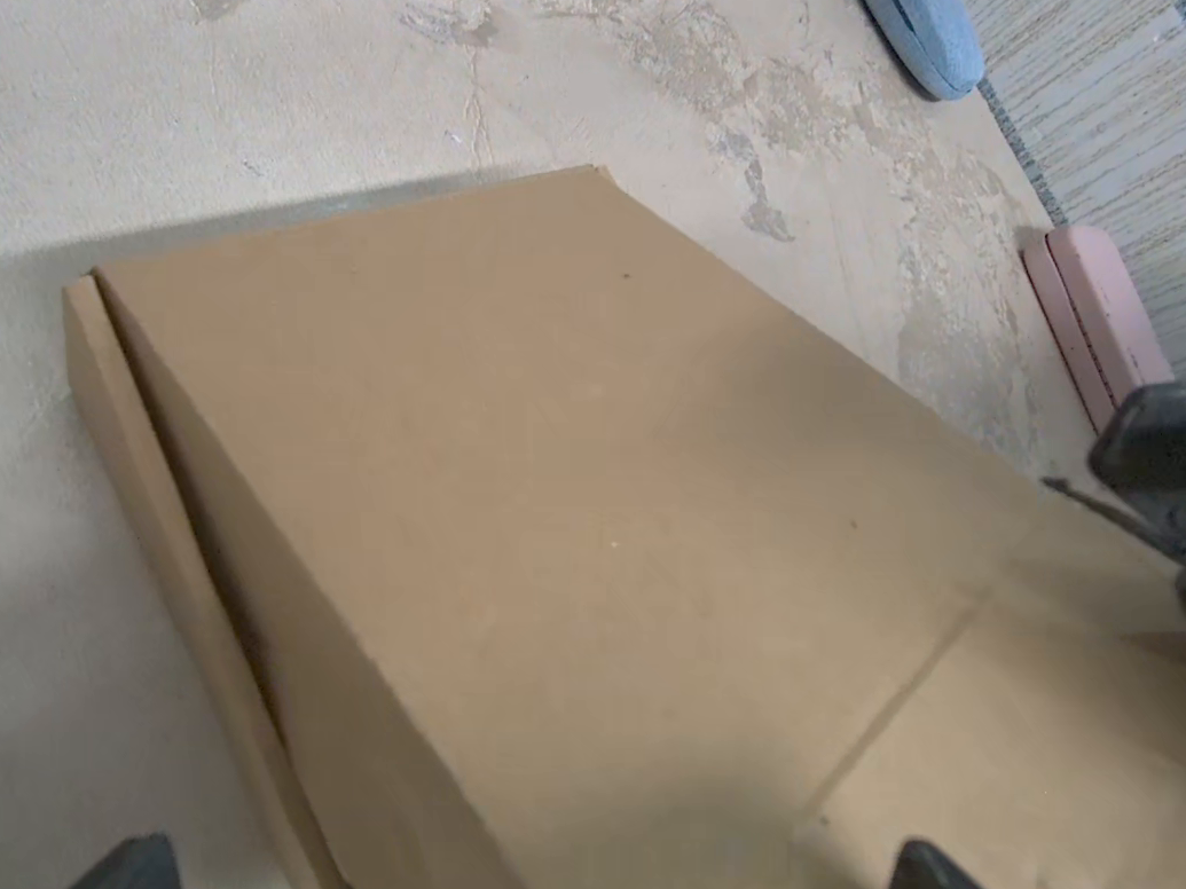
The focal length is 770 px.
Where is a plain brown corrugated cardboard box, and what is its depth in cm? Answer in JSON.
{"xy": [634, 626], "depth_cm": 12.0}
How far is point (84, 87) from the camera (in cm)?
21.7
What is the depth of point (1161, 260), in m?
0.56
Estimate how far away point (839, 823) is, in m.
0.10
